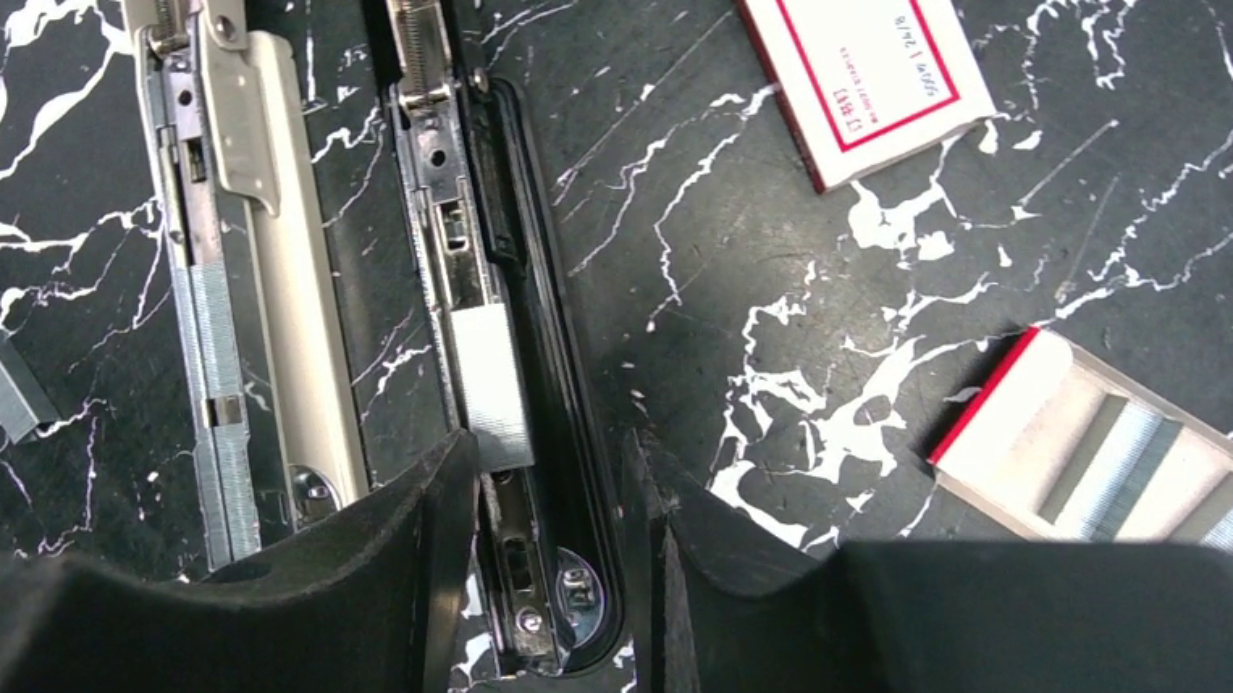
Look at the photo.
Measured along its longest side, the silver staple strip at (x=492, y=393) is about 1.4 inches.
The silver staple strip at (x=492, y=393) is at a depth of 6.1 inches.
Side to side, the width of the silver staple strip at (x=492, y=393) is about 0.5 inches.
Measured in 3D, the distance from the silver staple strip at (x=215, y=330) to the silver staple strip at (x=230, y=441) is 1.1 inches.
